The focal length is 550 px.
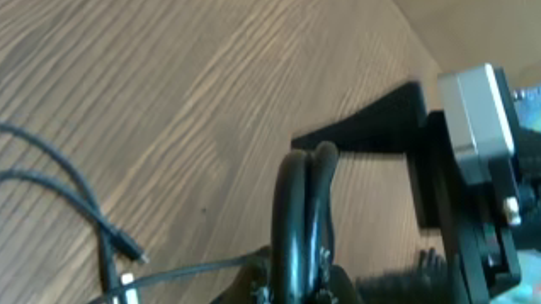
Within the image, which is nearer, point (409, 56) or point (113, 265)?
point (113, 265)

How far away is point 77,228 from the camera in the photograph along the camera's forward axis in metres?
0.382

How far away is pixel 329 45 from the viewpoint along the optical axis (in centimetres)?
70.7

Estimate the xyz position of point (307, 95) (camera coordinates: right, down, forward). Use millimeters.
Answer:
(42, -65, 634)

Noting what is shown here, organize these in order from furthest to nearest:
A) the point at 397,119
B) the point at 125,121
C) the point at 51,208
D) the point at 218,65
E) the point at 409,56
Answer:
1. the point at 409,56
2. the point at 218,65
3. the point at 125,121
4. the point at 51,208
5. the point at 397,119

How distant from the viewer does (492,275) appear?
10.03 inches

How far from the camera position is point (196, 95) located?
502 millimetres

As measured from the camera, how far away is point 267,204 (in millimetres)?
528

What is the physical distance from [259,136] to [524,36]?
1.915 ft

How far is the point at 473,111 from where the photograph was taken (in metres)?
0.219

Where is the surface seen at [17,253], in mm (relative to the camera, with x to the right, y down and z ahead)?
(-151, 60, 349)

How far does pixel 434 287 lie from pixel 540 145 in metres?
0.092

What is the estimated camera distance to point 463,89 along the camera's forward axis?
0.223m

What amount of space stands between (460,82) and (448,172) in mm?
68

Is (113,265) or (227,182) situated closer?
(113,265)

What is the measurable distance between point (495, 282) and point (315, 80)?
16.91 inches

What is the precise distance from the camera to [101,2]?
45.2 centimetres

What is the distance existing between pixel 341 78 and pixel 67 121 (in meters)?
0.389

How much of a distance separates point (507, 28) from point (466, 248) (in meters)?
0.749

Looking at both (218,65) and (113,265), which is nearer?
(113,265)

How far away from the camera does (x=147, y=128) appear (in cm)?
45.0

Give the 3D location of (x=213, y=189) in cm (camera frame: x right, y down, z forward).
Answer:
(-4.8, 3.1, 48.1)

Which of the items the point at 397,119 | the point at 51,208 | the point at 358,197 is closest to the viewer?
the point at 397,119
